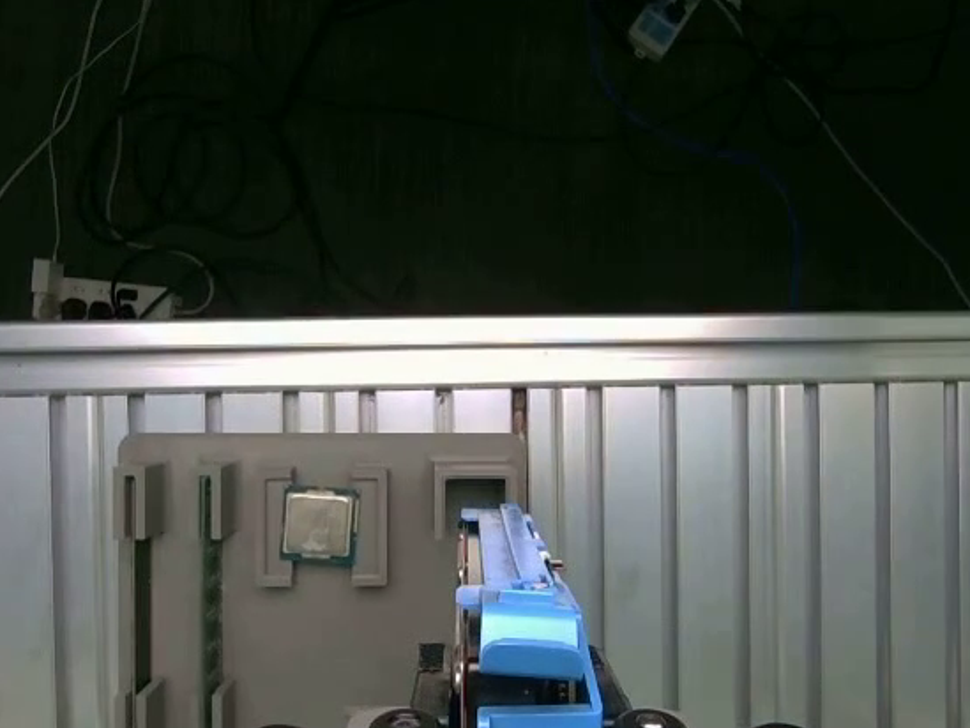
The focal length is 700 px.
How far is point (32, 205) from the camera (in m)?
1.156
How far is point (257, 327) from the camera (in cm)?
36.0
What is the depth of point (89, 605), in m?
0.357
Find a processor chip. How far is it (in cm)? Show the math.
Location: (322, 515)
Edges: (317, 559), (322, 489)
Span in the image = √((322 − 317)² + (559 − 489)²) = 70 px
Physical span ≈ 3.5 cm
Depth = focal length × physical span ÷ span in the image = 700 × 3.5 ÷ 70 = 35.0 cm
